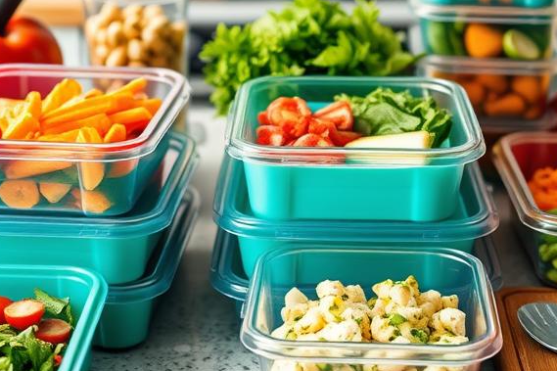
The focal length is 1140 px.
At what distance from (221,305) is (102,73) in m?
0.33

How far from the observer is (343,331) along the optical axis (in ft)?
3.35

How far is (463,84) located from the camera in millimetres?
1589

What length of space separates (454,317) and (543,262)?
28cm

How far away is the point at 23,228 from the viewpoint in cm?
116

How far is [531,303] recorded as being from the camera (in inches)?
47.8

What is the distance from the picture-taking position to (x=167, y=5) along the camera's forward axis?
5.26 feet

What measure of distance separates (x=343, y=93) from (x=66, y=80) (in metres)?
0.34

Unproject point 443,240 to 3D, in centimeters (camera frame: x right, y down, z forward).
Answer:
(17, 6, 118)

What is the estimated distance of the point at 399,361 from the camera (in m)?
1.00

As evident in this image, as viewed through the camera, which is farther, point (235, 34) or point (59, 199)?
point (235, 34)

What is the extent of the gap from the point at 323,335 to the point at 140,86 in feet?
1.44

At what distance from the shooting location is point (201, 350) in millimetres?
1195

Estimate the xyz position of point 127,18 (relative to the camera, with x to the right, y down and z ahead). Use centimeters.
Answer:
(-21, -23, 156)

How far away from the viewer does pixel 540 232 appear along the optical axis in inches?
50.3

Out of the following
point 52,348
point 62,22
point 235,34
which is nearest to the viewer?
point 52,348

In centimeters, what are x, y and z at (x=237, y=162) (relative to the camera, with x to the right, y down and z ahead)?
(-5, -3, 135)

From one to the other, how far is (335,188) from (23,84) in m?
0.45

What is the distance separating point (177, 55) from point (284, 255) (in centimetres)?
53

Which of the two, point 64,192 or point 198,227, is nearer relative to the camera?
point 64,192

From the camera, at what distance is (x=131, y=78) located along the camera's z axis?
139 centimetres

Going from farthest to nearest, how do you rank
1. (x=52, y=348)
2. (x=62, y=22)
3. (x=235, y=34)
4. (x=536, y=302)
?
(x=62, y=22)
(x=235, y=34)
(x=536, y=302)
(x=52, y=348)

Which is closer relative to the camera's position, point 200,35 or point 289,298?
point 289,298
